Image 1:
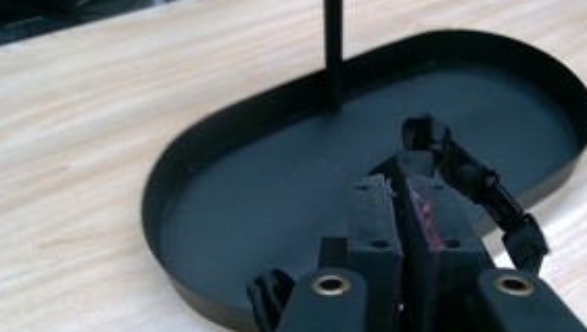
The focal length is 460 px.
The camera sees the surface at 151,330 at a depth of 23 centimeters.
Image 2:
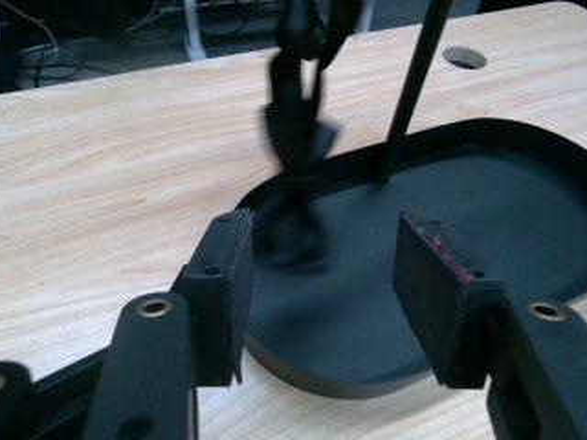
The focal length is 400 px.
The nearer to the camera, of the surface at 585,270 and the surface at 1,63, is the surface at 585,270.
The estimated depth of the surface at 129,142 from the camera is 33 centimeters.
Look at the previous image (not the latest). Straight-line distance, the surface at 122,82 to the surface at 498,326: 37 centimeters.
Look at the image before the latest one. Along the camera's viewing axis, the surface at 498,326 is 6 centimeters out.
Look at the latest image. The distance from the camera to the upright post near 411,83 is 25 centimeters.
